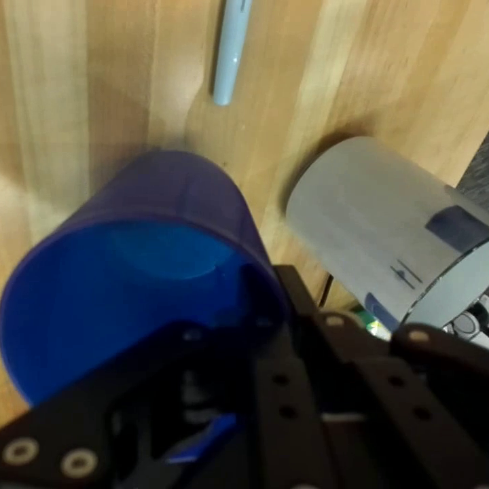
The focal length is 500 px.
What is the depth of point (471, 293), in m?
0.253
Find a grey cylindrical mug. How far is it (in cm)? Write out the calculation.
Pixel: (374, 221)
Edges: (301, 178), (479, 296)
Span in the image = √((479 − 301)² + (296 − 178)²) = 214 px
Actual span ≈ 11.0 cm
Distance from the camera = focal length × actual span ÷ span in the image = 500 × 11.0 ÷ 214 = 25.7 cm
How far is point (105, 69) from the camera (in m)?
0.179
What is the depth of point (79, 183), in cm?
20.6
